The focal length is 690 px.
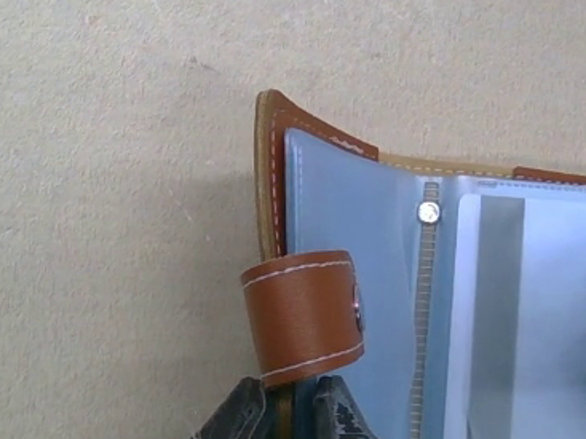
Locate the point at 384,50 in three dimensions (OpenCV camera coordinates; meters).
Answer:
(0.026, -0.048, 0.198)

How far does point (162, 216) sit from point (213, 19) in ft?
0.17

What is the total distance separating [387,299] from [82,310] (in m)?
0.07

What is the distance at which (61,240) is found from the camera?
6.65 inches

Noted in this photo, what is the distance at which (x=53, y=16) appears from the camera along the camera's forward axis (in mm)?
173

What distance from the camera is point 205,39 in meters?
0.18

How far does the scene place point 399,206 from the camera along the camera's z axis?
17.6 centimetres

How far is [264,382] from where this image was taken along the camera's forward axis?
128 mm

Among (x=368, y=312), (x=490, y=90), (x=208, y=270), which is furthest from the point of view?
(x=490, y=90)

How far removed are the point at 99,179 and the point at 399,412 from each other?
0.10 m

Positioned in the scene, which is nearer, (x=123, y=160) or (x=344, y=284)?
(x=344, y=284)

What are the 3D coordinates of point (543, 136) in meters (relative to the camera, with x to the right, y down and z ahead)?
(0.079, -0.026, 0.213)

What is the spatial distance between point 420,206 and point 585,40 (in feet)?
0.29

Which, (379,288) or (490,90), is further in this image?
(490,90)

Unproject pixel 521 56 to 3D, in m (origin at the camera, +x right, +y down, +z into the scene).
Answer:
(0.071, -0.050, 0.212)

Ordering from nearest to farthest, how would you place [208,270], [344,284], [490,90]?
1. [344,284]
2. [208,270]
3. [490,90]

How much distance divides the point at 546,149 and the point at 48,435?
164 millimetres

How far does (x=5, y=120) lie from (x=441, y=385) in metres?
0.13

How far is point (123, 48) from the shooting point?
177 mm

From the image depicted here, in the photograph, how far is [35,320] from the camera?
0.17 metres

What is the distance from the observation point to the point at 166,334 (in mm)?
175

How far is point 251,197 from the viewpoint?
0.18m

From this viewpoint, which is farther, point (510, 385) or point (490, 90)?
point (490, 90)
